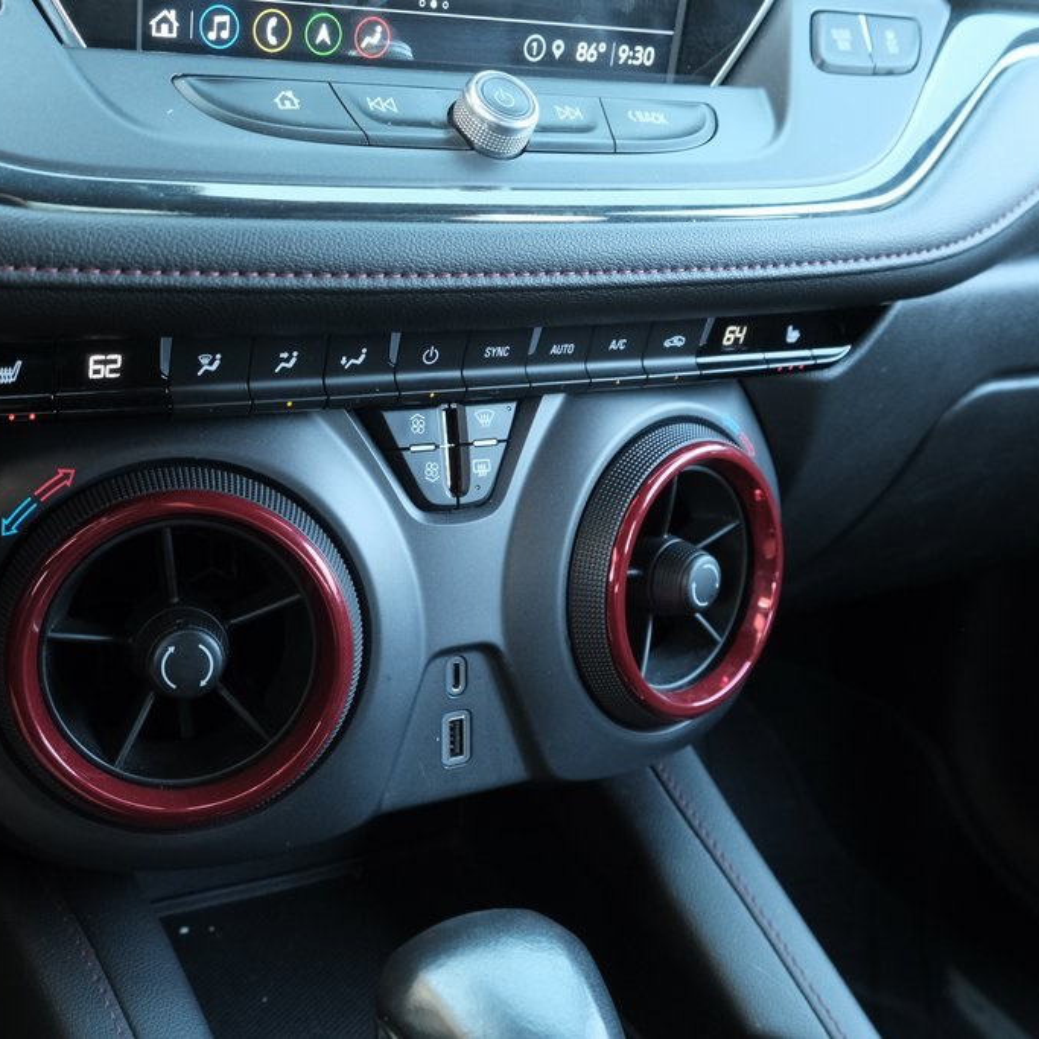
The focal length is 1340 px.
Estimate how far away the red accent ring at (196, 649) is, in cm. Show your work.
Edges: (0, 658), (361, 658)
Physical span ≈ 10.0 cm
Span in the image = 361 - 0 = 361 px
Distance = focal length × physical span / span in the image = 1340 × 10.0 / 361 = 37.1 cm
